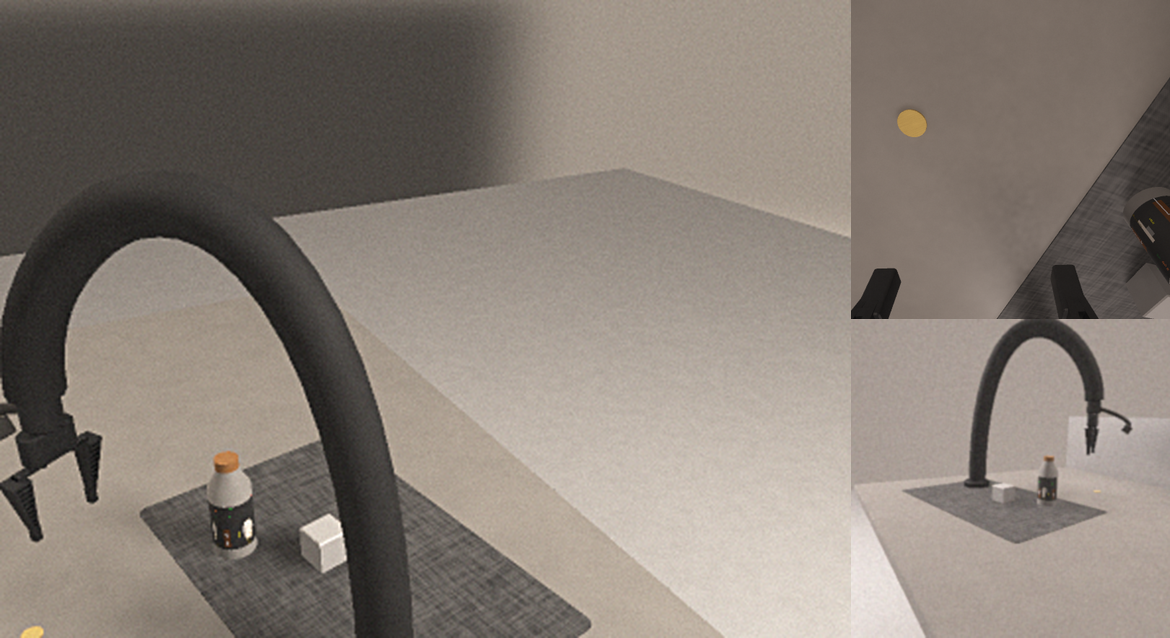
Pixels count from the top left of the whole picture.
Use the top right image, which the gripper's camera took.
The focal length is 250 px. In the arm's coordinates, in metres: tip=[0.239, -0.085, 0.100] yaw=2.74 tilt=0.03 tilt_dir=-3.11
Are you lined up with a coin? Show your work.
Coin: pixel (911, 122)
Spot straight below the gripper: (981, 144)
Error right in the image ≈ -0.056 m
Error up in the image ≈ 0.021 m
Image right, in the arm's axes = (cos(yaw), sin(yaw)) = (cos(2.74), sin(2.74)) = (-0.920, 0.391)
Image up, in the arm's axes = (-sin(yaw), cos(yaw)) = (-0.391, -0.920)
Move = error right × image right + error up × image up = -0.056 × (-0.920, 0.391) + 0.021 × (-0.391, -0.920) = (0.043, -0.041) m
Target = tip + move = (0.239, -0.085) + (0.043, -0.041) = (0.282, -0.126) m
Length of the move = √(0.043² + (-0.041)²) = 0.059 m
Lined up (within 0.02 m)? 0.059 ≥ 0.02, so no
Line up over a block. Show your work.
Block: pixel (1155, 294)
Spot straight below the gripper: (981, 144)
Error right in the image ≈ 0.195 m
Error up in the image ≈ -0.179 m
Image right, in the arm's axes = (cos(yaw), sin(yaw)) = (cos(2.74), sin(2.74)) = (-0.920, 0.391)
Image up, in the arm's axes = (-sin(yaw), cos(yaw)) = (-0.391, -0.920)
Move = error right × image right + error up × image up = 0.195 × (-0.920, 0.391) + (-0.179) × (-0.391, -0.920) = (-0.109, 0.241) m
Target = tip + move = (0.239, -0.085) + (-0.109, 0.241) = (0.130, 0.156) m
Length of the move = √((-0.109)² + 0.241²) = 0.265 m
Lined up before moving (within 0.02 m)? 0.265 ≥ 0.02, so no
